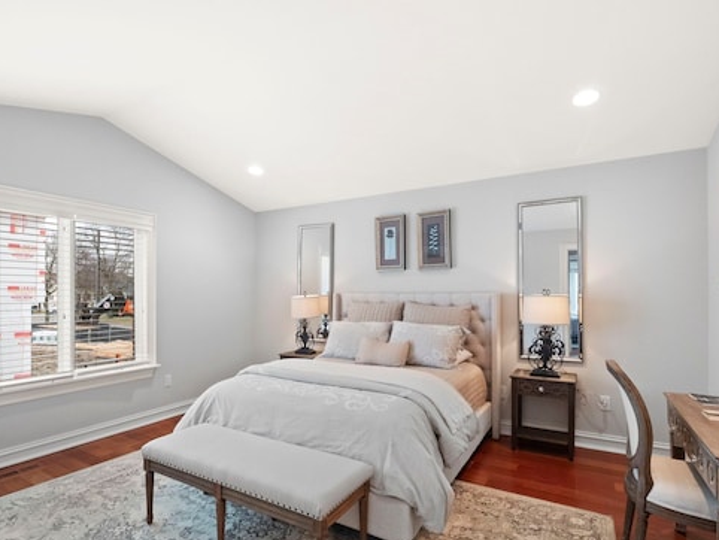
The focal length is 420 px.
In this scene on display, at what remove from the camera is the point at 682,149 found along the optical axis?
3.37m

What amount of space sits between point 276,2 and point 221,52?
0.61m

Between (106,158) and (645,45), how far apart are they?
401 centimetres

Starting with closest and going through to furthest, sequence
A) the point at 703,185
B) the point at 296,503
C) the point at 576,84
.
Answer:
the point at 296,503 < the point at 576,84 < the point at 703,185

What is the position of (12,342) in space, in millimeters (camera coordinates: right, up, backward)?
(-2707, -565, -3035)

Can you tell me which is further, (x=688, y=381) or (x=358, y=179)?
(x=358, y=179)

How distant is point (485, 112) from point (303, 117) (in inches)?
54.5

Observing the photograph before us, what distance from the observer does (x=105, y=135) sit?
3637 mm

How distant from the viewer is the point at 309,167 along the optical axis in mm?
4193

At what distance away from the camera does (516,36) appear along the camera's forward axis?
2432mm

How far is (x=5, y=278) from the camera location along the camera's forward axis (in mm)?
3014

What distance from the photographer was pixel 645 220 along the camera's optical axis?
136 inches

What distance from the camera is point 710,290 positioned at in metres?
3.17

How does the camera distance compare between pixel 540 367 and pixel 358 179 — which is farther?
pixel 358 179

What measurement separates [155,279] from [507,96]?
344 centimetres

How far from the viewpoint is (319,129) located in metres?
3.55

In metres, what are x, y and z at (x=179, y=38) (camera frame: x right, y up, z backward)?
(-1.06, 1.36, -2.43)

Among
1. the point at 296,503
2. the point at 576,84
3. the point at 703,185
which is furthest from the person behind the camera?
the point at 703,185

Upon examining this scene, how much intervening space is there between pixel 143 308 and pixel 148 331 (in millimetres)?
240

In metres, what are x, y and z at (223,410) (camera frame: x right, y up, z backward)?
(-0.87, -0.90, -2.56)

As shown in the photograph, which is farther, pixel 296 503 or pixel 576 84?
pixel 576 84

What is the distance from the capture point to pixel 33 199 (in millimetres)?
3116

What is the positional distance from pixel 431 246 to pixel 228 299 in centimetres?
245
